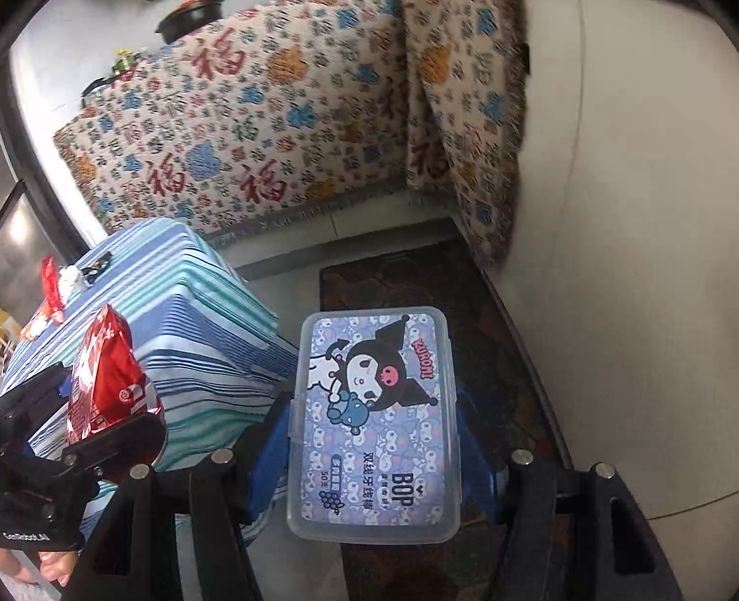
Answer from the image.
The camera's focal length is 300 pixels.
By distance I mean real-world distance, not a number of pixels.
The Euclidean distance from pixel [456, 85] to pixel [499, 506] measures 56.5 centimeters.
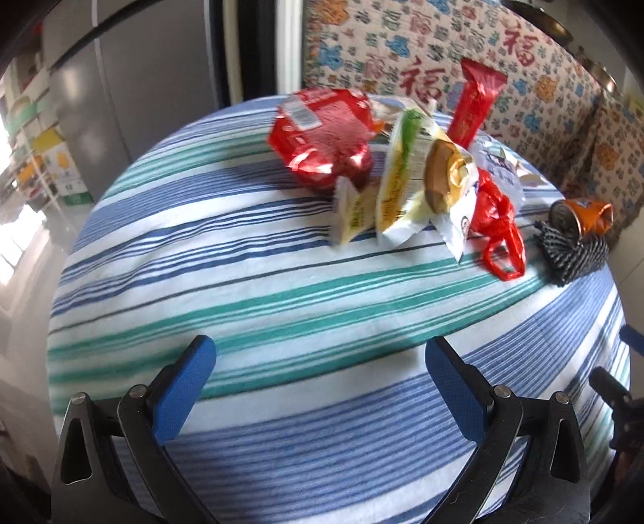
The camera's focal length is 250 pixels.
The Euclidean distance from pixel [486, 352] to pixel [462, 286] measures 4.5 centimeters.
